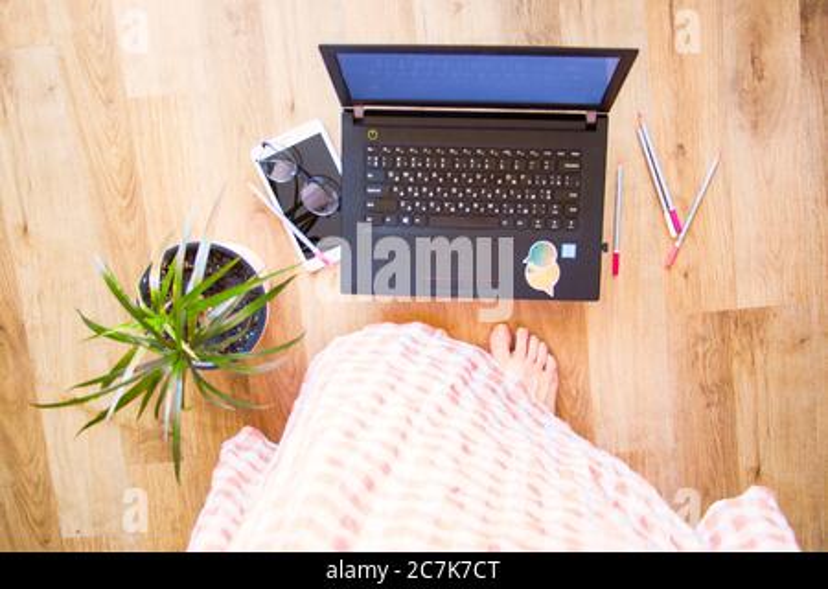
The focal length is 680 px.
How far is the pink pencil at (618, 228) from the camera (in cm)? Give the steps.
Edge pixels: (619, 165), (614, 277)
Real size across the line of sight ≈ 17.7 cm
Size in pixels = √((619 − 614)² + (277 − 165)²) = 112 px
Distance from the camera = focal length × real size ÷ size in pixels = 680 × 17.7 ÷ 112 = 107.5 cm
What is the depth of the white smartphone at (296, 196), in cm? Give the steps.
Edge pixels: (283, 132), (335, 262)
Real size across the line of sight ≈ 22.1 cm
Size in pixels = √((335 − 283)² + (262 − 132)²) = 140 px
Distance from the camera = focal length × real size ÷ size in pixels = 680 × 22.1 ÷ 140 = 107.3 cm
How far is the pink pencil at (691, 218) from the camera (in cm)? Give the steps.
Edge pixels: (719, 156), (667, 267)
Real size across the line of sight ≈ 19.5 cm
Size in pixels = √((719 − 667)² + (267 − 156)²) = 123 px
Distance from the camera = focal length × real size ÷ size in pixels = 680 × 19.5 ÷ 123 = 107.8 cm
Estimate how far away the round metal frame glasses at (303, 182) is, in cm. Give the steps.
Edge pixels: (276, 150), (315, 225)
Real size across the line of sight ≈ 13.4 cm
Size in pixels = √((315 − 276)² + (225 − 150)²) = 85 px
Distance from the camera = focal length × real size ÷ size in pixels = 680 × 13.4 ÷ 85 = 107.2 cm
